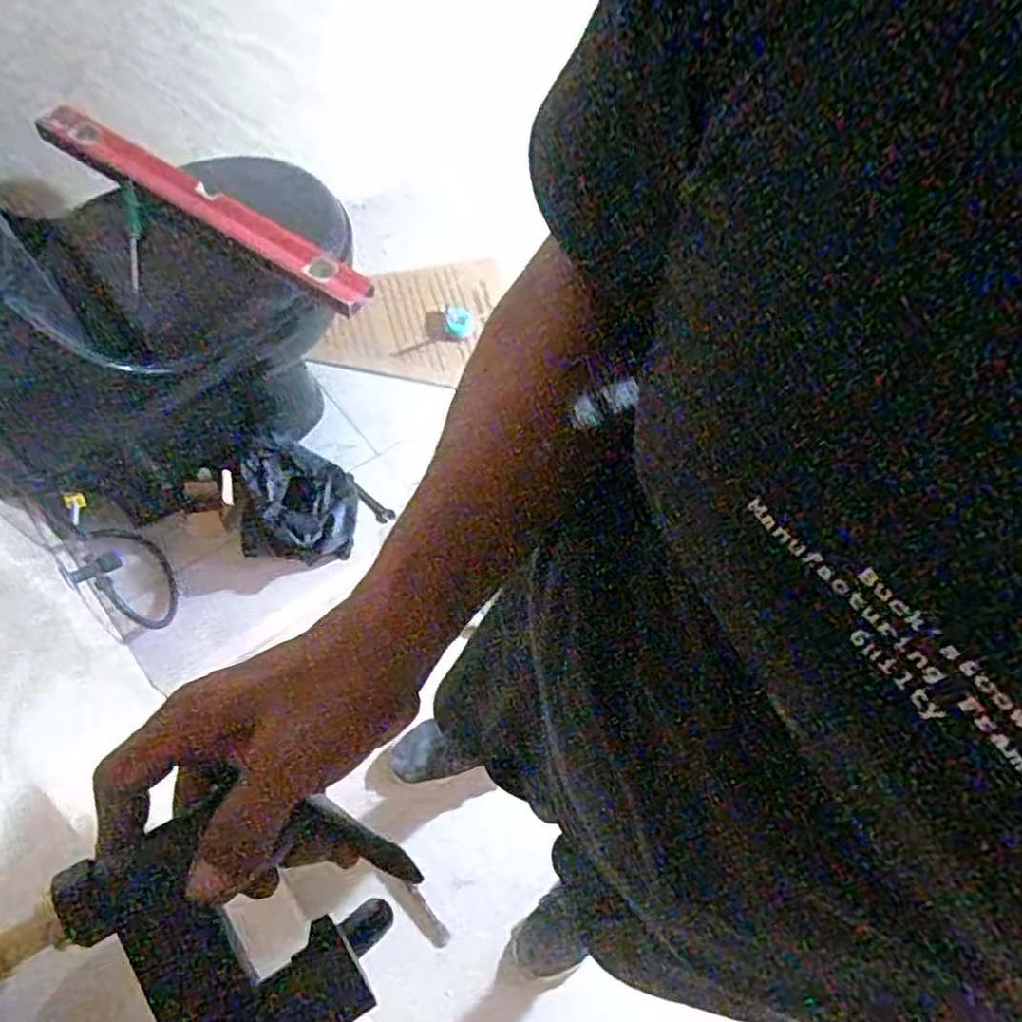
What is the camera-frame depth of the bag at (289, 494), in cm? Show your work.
Edge pixels: (298, 443), (298, 562)
Physical span parallel to the image plane: about 22.0 cm
Apparent span = 562 - 443 = 119 px
Focal length: about 720 px
Depth = focal length * physical span / apparent span = 720 * 22.0 / 119 = 133.1 cm
